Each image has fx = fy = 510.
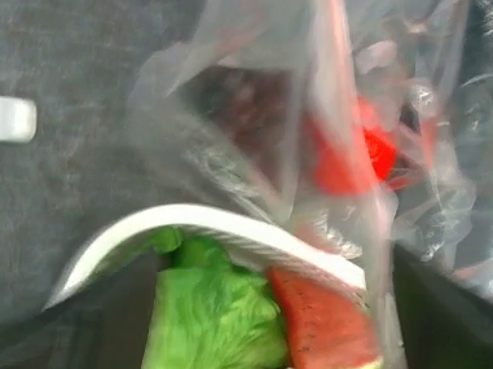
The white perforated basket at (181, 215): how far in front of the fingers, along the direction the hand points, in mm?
105
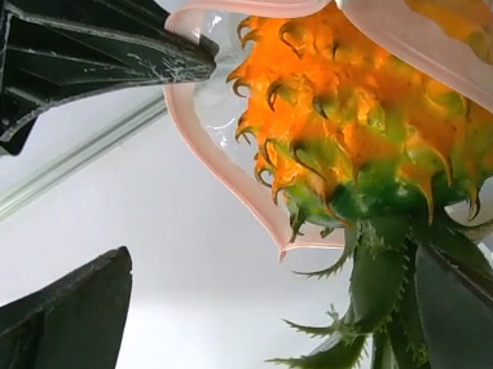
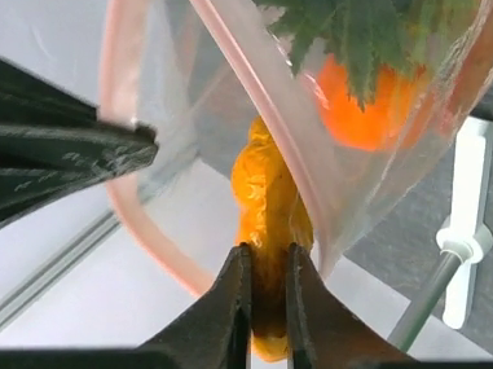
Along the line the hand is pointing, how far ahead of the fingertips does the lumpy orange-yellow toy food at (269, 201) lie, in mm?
7
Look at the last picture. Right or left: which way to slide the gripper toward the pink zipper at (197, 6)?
left
